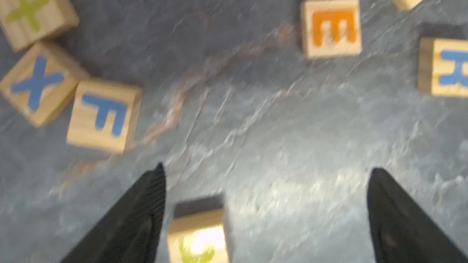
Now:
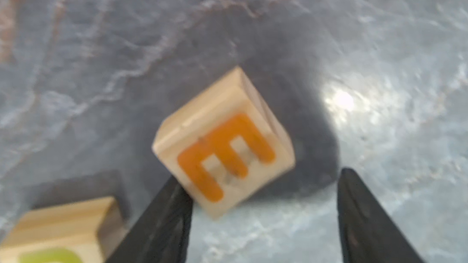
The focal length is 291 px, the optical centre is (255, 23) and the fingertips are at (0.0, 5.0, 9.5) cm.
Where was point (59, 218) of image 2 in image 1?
[196, 220]
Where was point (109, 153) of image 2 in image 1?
[222, 180]
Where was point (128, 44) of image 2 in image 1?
[237, 116]
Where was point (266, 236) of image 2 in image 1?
[312, 238]
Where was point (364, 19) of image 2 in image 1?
[359, 99]
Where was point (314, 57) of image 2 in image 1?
[334, 121]
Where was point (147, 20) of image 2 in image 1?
[248, 103]
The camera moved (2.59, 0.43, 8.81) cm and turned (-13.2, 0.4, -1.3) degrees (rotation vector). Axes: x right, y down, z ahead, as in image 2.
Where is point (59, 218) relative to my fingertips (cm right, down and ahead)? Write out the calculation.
In image 1: (196, 220)
Lens distortion: small
Corrected for the turn = (196, 220) rotated by (13.2, -0.4, 1.3) degrees = (197, 133)
Parallax in x = 197 - 59 = 138 px
Pixels from centre = 197 - 255 = -58 px
Depth = (focal length × move right - pixels from centre × move ahead) / parallax = (291 × 2.59 - (-58) × 8.81) / 138 = (753.69 - (-510.98)) / 138 = 1264.67 / 138 = 9.2 cm
Right of the camera ≈ -6.2 cm
Down from the camera ≈ 5.7 cm
Offset = (right, down, depth) - fingertips = (-6.2, 5.7, 9.2) - (0.0, 5.0, 9.5) = (-6.2, 0.7, -0.3) cm
Is that point where the fingertips would close? no
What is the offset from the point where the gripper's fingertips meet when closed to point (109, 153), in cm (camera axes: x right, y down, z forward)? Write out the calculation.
In image 1: (222, 180)
Lens distortion: small
Corrected for the turn = (222, 180) rotated by (13.2, -0.4, 1.3) degrees = (220, 101)
Parallax in x = 220 - 109 = 111 px
Pixels from centre = 220 - 255 = -35 px
Depth = (focal length × move right - pixels from centre × move ahead) / parallax = (291 × 2.59 - (-35) × 8.81) / 111 = (753.69 - (-308.35)) / 111 = 1062.04 / 111 = 9.6 cm
Right of the camera ≈ -4.8 cm
Down from the camera ≈ 4.0 cm
Offset = (right, down, depth) - fingertips = (-4.8, 4.0, 9.6) - (0.0, 5.0, 9.5) = (-4.8, -1.0, 0.1) cm
Is that point where the fingertips would close? maybe
